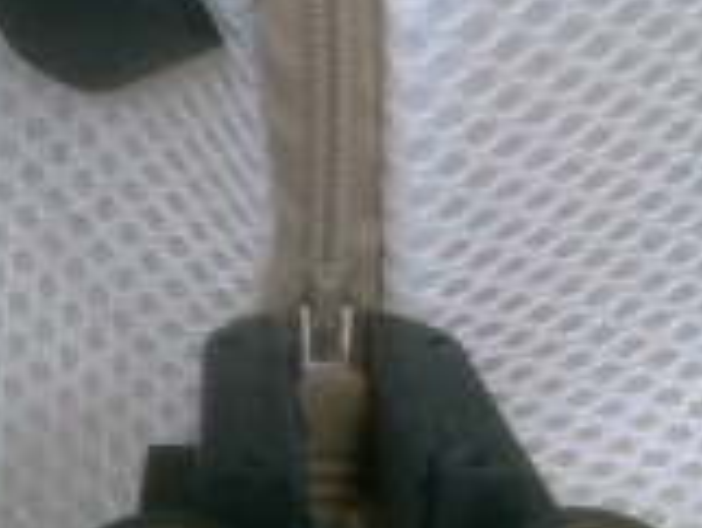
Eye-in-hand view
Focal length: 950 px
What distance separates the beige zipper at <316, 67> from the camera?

Roughly 0.103 meters from the viewpoint.

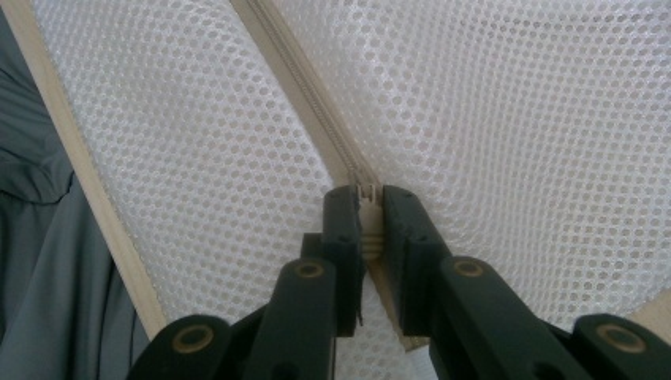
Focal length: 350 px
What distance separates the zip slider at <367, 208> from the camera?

Roughly 0.094 meters from the viewpoint.

